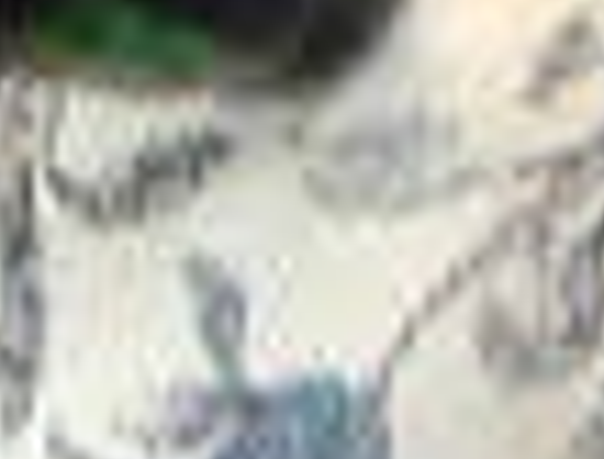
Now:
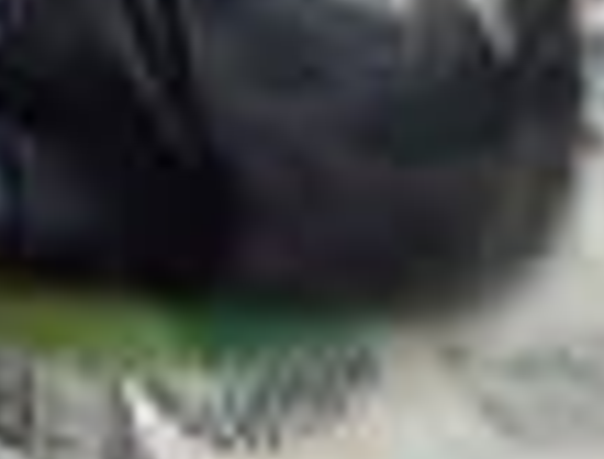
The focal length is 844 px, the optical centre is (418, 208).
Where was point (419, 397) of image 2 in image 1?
[259, 173]
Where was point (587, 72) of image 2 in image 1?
out of view
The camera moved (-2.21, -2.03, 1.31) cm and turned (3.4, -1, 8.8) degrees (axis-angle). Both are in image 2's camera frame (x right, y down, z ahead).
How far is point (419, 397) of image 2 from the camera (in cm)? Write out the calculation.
Same point in image 1: (259, 173)
Lens distortion: small
With the camera's turn undone = (259, 173) rotated by (-3.4, 1, -8.8) degrees = (274, 246)
Disparity in y = 246 - 397 = -151 px
Pixels from centre = 246 - 208 = 38 px
Depth = (focal length * move down - pixels from centre * move ahead) / disparity = (844 * (-2.03) - 38 * 1.31) / (-151) = (-1713.32 - 49.78) / (-151) = -1763.1 / (-151) = 11.7 cm
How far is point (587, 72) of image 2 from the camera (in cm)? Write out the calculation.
Same point in image 1: out of view, so can't triangulate
Depth ≈ 10.4 cm
